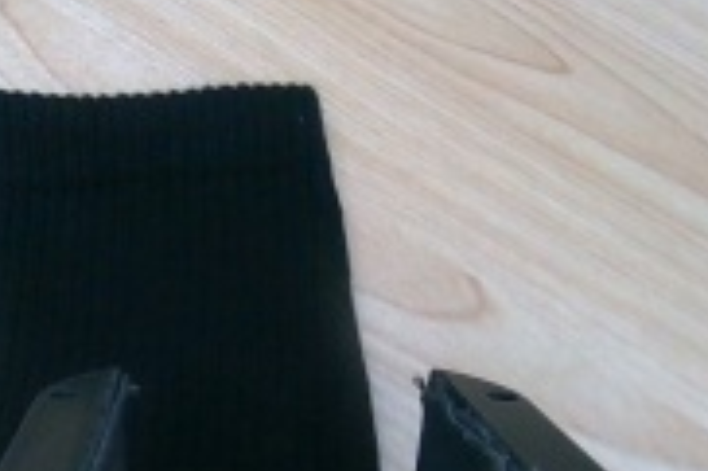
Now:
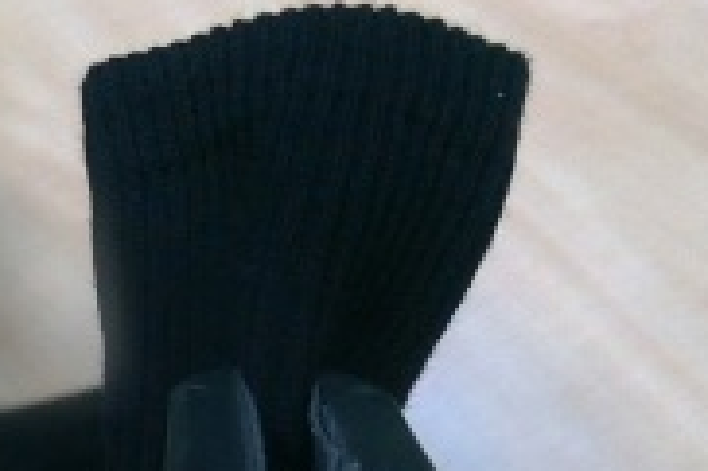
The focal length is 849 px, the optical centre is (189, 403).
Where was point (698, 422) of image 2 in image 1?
out of view
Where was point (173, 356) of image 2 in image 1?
moved
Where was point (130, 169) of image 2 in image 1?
moved
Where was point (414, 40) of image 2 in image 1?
moved
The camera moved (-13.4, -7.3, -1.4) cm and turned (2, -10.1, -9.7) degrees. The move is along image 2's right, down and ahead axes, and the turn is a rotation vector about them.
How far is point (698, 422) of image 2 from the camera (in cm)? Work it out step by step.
Same point in image 1: out of view, so can't triangulate
Depth ≈ 20.5 cm
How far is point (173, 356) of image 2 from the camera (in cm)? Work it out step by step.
Same point in image 1: it moved, so can't triangulate
Depth ≈ 10.6 cm
